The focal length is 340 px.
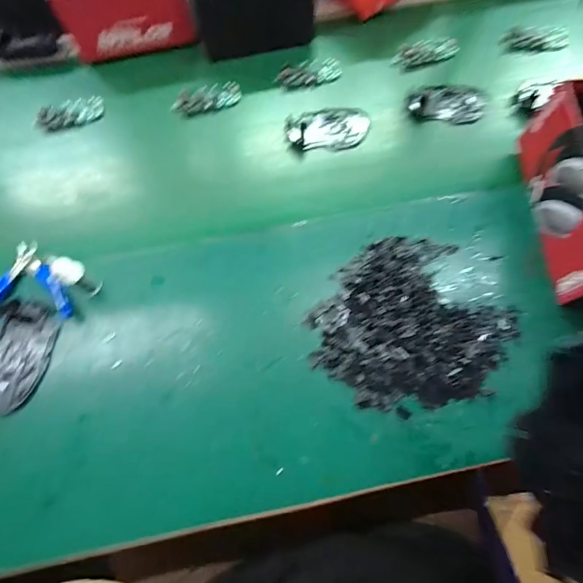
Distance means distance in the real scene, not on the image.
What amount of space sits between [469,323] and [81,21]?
2.233 ft

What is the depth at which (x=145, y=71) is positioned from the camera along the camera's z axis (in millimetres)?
552

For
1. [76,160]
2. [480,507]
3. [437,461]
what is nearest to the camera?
[437,461]

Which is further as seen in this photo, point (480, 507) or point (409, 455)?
point (480, 507)

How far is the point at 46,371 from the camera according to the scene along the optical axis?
1.180 feet

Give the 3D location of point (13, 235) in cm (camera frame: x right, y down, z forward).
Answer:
(-35.1, -7.0, 42.3)

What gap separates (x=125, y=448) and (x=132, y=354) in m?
0.09

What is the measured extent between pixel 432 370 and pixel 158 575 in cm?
38.9

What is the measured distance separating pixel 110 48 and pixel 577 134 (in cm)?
65.8

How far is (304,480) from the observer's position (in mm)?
319

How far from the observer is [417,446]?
32.5cm

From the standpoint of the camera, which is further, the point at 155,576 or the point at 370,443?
the point at 155,576

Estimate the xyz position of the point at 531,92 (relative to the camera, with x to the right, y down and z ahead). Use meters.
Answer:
(0.353, -0.293, 0.493)

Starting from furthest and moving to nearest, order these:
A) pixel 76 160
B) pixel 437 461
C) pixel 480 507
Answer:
pixel 76 160 → pixel 480 507 → pixel 437 461

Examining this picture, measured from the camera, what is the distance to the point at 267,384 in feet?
1.14

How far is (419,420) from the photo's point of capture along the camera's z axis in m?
0.33

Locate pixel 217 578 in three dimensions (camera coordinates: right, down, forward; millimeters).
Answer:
(-86, 332, 389)

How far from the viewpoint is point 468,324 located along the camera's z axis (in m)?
0.36

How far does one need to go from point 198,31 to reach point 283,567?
763mm

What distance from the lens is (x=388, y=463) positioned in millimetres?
319

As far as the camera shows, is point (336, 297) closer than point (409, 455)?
No

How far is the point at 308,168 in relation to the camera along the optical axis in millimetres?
467

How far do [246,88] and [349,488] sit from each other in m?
0.55
